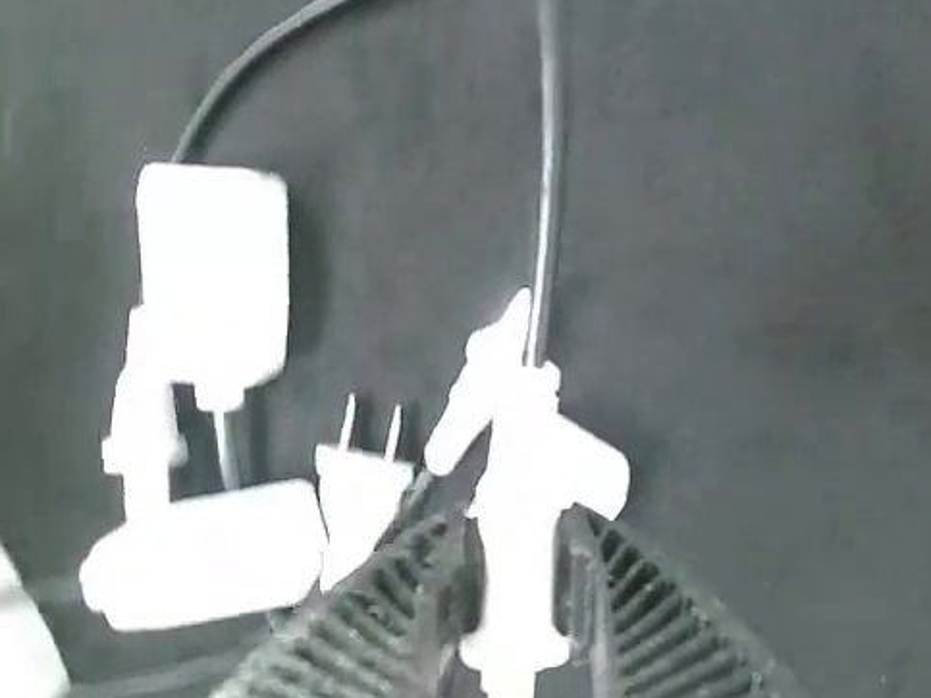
I need the width of the white socket block. In cm, please. Roughly is fine. Answer in JSON. Answer: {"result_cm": 3}
Which is the closer of the two, the white plug near (x=532, y=461) or the loose two-prong plug near (x=363, y=481)? Answer in JSON. Answer: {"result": "white plug"}
What depth does the camera see the white socket block at, in cm? Roughly is fine. Answer in JSON. Answer: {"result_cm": 21}
